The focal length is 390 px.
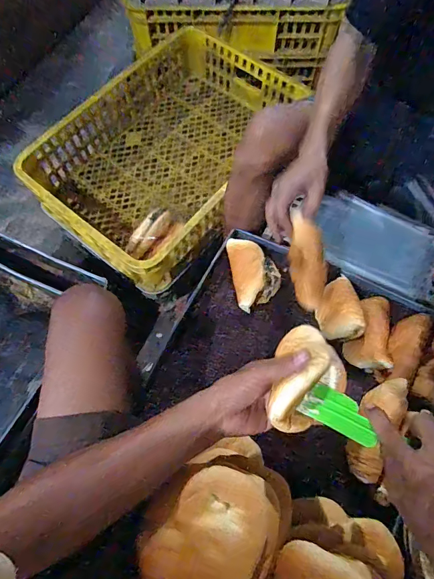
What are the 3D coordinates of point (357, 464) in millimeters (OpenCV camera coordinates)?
(206, 258, 559)

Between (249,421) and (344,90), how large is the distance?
0.55m

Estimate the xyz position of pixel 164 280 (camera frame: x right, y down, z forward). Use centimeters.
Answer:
(-11.9, -2.1, 88.3)

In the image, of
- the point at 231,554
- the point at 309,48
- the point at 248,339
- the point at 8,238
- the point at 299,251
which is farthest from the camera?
the point at 309,48

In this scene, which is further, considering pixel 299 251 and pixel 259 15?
pixel 259 15

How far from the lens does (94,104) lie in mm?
984

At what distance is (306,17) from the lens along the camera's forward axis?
107.6cm

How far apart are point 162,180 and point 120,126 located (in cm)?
18.5

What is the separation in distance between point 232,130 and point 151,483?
92.4 centimetres

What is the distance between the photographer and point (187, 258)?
35.60 inches

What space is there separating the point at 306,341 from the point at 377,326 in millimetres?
236

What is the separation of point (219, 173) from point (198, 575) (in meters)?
0.88

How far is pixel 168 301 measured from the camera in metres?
1.00

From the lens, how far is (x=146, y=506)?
409 mm

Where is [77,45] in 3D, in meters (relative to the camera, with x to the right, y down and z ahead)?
(-0.437, -0.766, 1.259)

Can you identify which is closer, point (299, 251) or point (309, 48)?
point (299, 251)

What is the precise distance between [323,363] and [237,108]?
0.90 m

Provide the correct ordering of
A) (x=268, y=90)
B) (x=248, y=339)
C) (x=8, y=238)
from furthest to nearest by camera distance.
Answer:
1. (x=268, y=90)
2. (x=8, y=238)
3. (x=248, y=339)

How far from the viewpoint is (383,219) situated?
0.79m

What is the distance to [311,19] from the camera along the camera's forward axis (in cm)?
107.7

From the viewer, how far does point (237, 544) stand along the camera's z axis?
15.56 inches

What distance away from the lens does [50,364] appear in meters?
0.46
